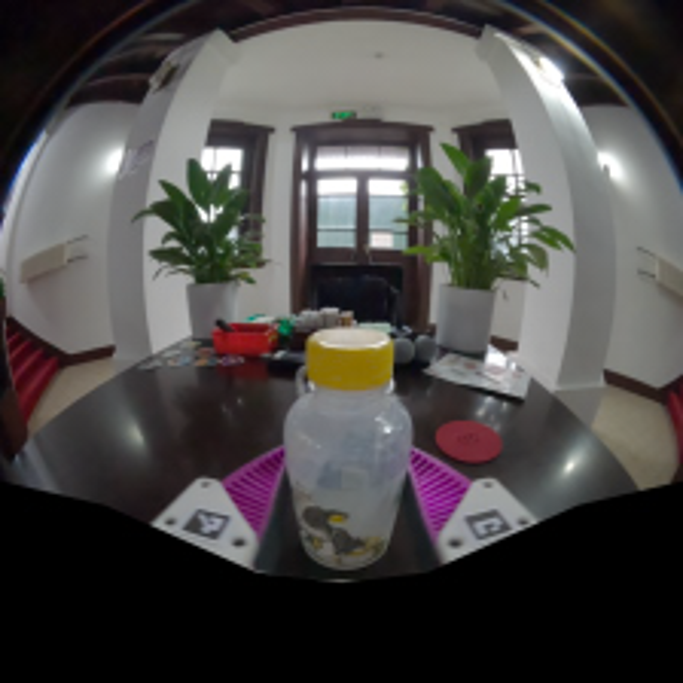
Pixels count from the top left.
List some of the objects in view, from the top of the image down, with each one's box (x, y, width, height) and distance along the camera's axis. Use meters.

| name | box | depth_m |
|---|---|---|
| green potted plant | [396, 143, 177, 211] | 0.568 |
| green potted plant | [131, 159, 134, 179] | 0.592 |
| black chair | [314, 274, 88, 55] | 1.066 |
| red plastic basket | [213, 323, 64, 34] | 0.561 |
| magazine | [424, 348, 107, 51] | 0.478 |
| red round coaster | [436, 421, 67, 42] | 0.286 |

